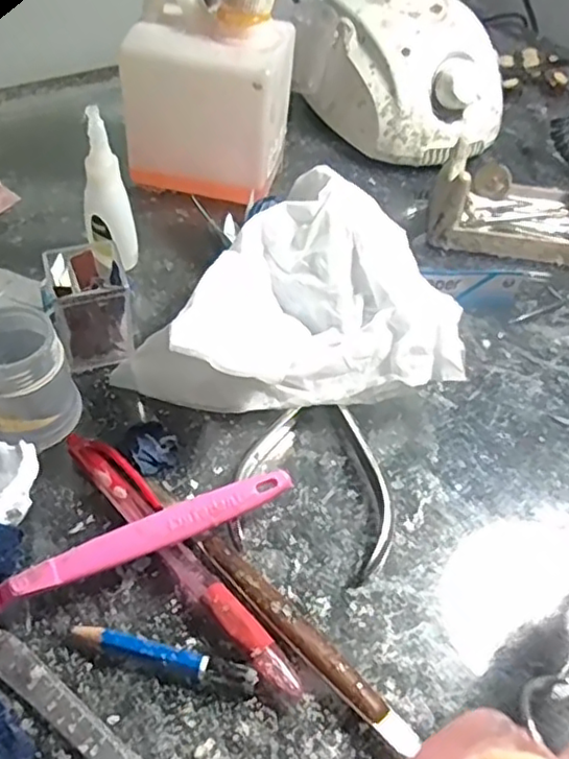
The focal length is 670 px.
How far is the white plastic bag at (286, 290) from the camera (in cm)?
31.9
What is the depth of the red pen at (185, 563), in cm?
25.4
